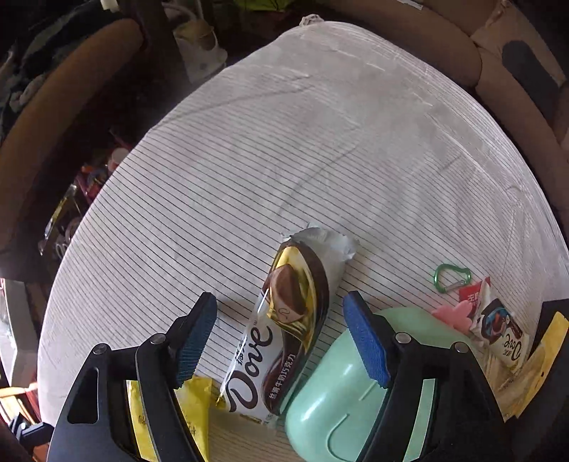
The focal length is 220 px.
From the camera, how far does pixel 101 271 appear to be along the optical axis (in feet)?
0.402

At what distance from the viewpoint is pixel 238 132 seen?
145mm

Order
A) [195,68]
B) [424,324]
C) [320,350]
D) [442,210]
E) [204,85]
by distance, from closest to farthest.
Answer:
[424,324] → [320,350] → [442,210] → [204,85] → [195,68]

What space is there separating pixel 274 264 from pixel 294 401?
81mm

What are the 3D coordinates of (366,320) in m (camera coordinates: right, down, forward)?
(0.038, 0.036, 0.085)

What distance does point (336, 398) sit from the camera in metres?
0.079

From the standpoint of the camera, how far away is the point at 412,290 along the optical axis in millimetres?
123

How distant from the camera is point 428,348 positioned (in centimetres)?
6.3

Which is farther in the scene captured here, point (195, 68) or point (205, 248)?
point (195, 68)

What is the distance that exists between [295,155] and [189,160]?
0.246 ft

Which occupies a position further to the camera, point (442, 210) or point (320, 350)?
point (442, 210)

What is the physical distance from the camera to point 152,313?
0.118 meters

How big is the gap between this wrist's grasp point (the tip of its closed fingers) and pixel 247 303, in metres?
0.021

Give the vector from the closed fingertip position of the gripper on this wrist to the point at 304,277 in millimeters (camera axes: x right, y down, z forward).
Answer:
(12, -16, -21)

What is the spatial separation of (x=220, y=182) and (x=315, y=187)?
6.1cm

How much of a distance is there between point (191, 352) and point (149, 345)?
0.063 ft

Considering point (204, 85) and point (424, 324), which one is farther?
point (204, 85)

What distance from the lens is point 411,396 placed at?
0.140ft

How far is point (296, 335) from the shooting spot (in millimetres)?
103

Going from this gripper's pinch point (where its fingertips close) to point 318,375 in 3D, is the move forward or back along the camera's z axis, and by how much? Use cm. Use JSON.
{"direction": "back", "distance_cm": 3.3}

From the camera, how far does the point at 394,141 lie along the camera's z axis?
146 mm

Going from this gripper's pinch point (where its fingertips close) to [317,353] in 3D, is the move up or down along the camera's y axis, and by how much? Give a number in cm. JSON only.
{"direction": "down", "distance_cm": 3.3}

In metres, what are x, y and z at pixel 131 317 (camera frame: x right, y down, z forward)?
(-0.100, 0.055, 0.117)

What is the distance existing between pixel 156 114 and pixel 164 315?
71.3cm

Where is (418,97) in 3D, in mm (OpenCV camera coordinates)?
(144, -143, 159)

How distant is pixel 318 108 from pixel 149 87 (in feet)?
2.033

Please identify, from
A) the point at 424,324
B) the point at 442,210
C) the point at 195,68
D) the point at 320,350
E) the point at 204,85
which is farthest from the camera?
the point at 195,68
